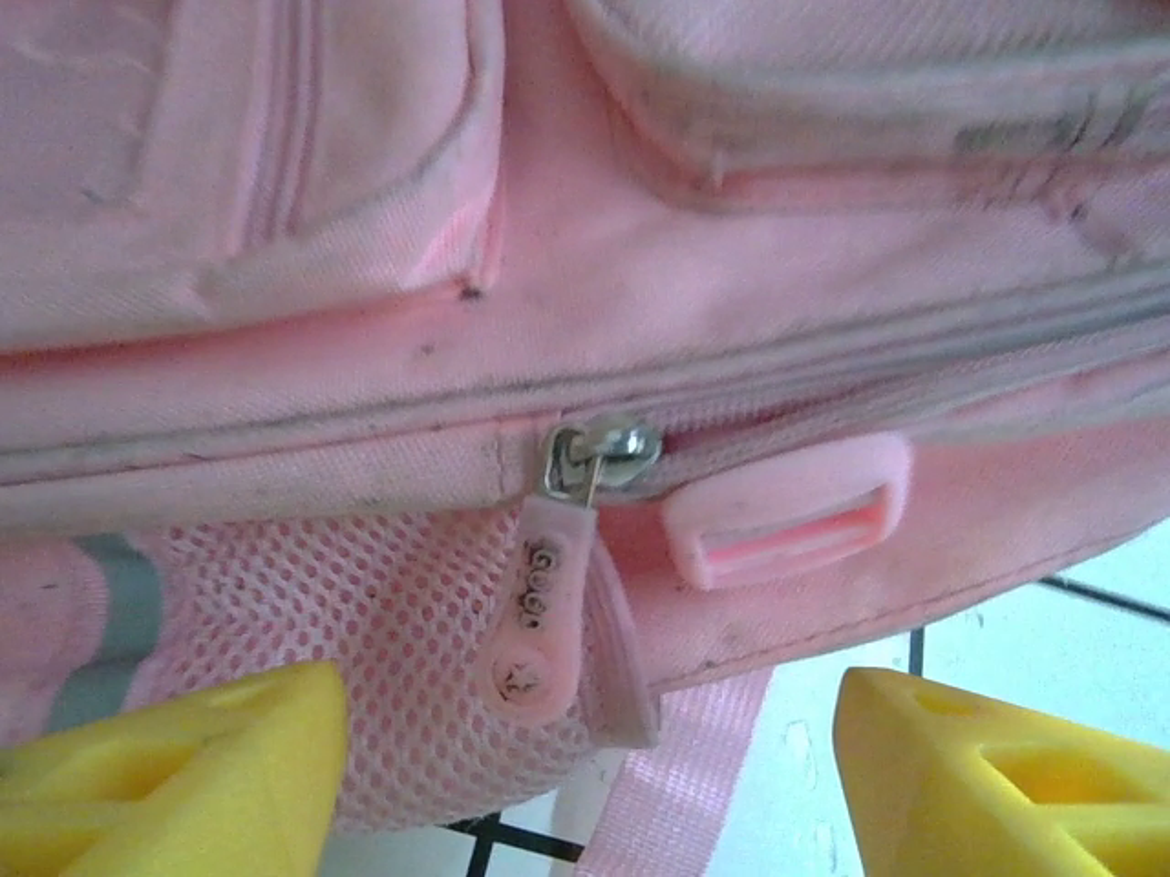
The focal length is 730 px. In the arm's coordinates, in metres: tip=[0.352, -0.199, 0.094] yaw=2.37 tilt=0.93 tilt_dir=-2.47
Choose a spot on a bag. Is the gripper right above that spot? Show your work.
Bag: pixel (562, 382)
Spot straight below the gripper: (571, 719)
Error right in the image ≈ -0.007 m
Error up in the image ≈ 0.041 m
Image right, in the arm's axes = (cos(yaw), sin(yaw)) = (cos(2.37), sin(2.37)) = (-0.717, 0.697)
Image up, in the arm's axes = (-sin(yaw), cos(yaw)) = (-0.697, -0.717)
Move = error right × image right + error up × image up = -0.007 × (-0.717, 0.697) + 0.041 × (-0.697, -0.717) = (-0.024, -0.034) m
Target = tip + move = (0.352, -0.199) + (-0.024, -0.034) = (0.328, -0.233) m
Distance to move = √((-0.024)² + (-0.034)²) = 0.042 m
Lined up (within 0.02 m)? 0.042 ≥ 0.02, so no
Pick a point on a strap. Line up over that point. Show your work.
Strap: pixel (660, 826)
Spot straight below the gripper: (571, 719)
Error right in the image ≈ 0.029 m
Error up in the image ≈ -0.017 m
Image right, in the arm's axes = (cos(yaw), sin(yaw)) = (cos(2.37), sin(2.37)) = (-0.717, 0.697)
Image up, in the arm's axes = (-sin(yaw), cos(yaw)) = (-0.697, -0.717)
Move = error right × image right + error up × image up = 0.029 × (-0.717, 0.697) + (-0.017) × (-0.697, -0.717) = (-0.009, 0.032) m
Target = tip + move = (0.352, -0.199) + (-0.009, 0.032) = (0.343, -0.167) m
Distance to move = √((-0.009)² + 0.032²) = 0.033 m
Lined up to begin with (within 0.02 m)? 0.033 ≥ 0.02, so no
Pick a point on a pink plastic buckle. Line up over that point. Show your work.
Pink plastic buckle: pixel (761, 521)
Spot straight below the gripper: (571, 719)
Error right in the image ≈ 0.022 m
Error up in the image ≈ 0.022 m
Image right, in the arm's axes = (cos(yaw), sin(yaw)) = (cos(2.37), sin(2.37)) = (-0.717, 0.697)
Image up, in the arm's axes = (-sin(yaw), cos(yaw)) = (-0.697, -0.717)
Move = error right × image right + error up × image up = 0.022 × (-0.717, 0.697) + 0.022 × (-0.697, -0.717) = (-0.031, 0.000) m
Target = tip + move = (0.352, -0.199) + (-0.031, 0.000) = (0.321, -0.199) m
Distance to move = √((-0.031)² + 0.000²) = 0.031 m
Lined up to begin with (within 0.02 m)? 0.031 ≥ 0.02, so no
